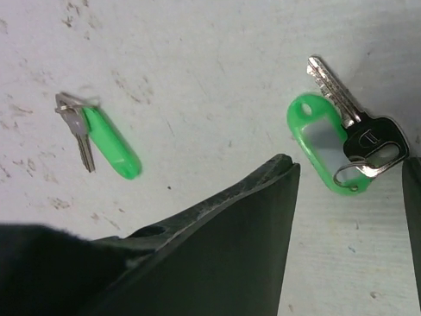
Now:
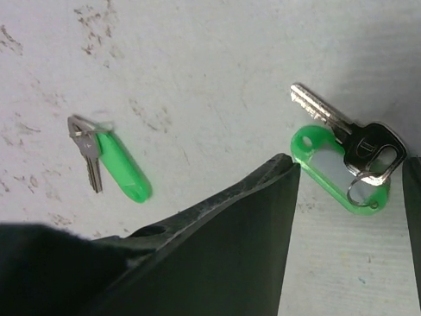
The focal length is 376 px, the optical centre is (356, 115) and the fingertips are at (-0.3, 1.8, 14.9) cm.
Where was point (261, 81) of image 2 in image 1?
[236, 40]
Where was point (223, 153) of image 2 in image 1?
[205, 121]
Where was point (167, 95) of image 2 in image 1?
[147, 63]
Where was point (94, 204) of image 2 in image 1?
[89, 184]
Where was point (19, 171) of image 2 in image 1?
[17, 155]
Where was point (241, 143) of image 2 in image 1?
[222, 109]
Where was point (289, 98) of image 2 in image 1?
[265, 57]
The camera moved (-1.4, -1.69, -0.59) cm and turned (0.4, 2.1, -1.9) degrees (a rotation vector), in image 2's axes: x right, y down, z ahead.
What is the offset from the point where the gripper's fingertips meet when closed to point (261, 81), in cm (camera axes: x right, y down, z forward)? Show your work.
Same point in image 1: (236, 40)
Lens distortion: small
Without the rotation = (236, 40) rotated by (-0.4, -2.1, 1.9) degrees = (223, 38)
Parallax in y = 38 - 81 = -43 px
Pixels from centre = 38 - 115 = -77 px
Depth = (focal length × move down - pixels from centre × move ahead) / parallax = (376 × (-1.69) - (-77) × (-0.59)) / (-43) = (-635.44 - 45.43) / (-43) = -680.87 / (-43) = 15.8 cm
Right of the camera = (x - centre x) × depth / focal length = (261 - 356) × 15.8 / 376 = -4.0 cm
Down from the camera = (y - centre y) × depth / focal length = (81 - 115) × 15.8 / 376 = -1.4 cm
From the fingertips = (right, down, depth) - fingertips = (-4.0, -1.4, 15.8) - (-0.3, 1.8, 14.9) = (-3.7, -3.2, 0.9) cm
Is that point where the fingertips would close? no
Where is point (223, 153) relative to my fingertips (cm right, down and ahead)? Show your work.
Same point in image 1: (205, 121)
Lens distortion: small
Without the rotation = (205, 121) rotated by (-0.4, -2.1, 1.9) degrees = (189, 118)
Parallax in y = 118 - 153 = -35 px
Pixels from centre = 118 - 115 = 3 px
Depth = (focal length × move down - pixels from centre × move ahead) / parallax = (376 × (-1.69) - 3 × (-0.59)) / (-35) = (-635.44 - (-1.77)) / (-35) = -633.67 / (-35) = 18.1 cm
Right of the camera = (x - centre x) × depth / focal length = (223 - 356) × 18.1 / 376 = -6.4 cm
Down from the camera = (y - centre y) × depth / focal length = (153 - 115) × 18.1 / 376 = 1.8 cm
From the fingertips = (right, down, depth) - fingertips = (-6.4, 1.8, 18.1) - (-0.3, 1.8, 14.9) = (-6.1, 0.0, 3.2) cm
Is that point where the fingertips would close? no
